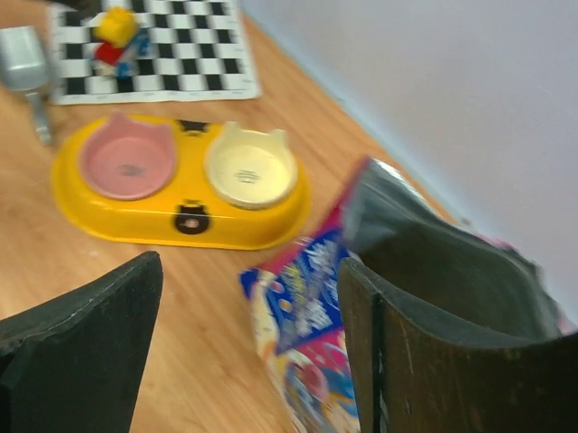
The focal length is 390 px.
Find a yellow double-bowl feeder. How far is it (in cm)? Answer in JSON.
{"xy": [166, 181], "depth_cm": 53.5}
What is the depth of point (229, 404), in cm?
47.8
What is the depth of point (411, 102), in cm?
64.8
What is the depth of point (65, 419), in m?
0.078
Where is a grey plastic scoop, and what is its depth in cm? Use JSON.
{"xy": [21, 64], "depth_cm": 59.4}
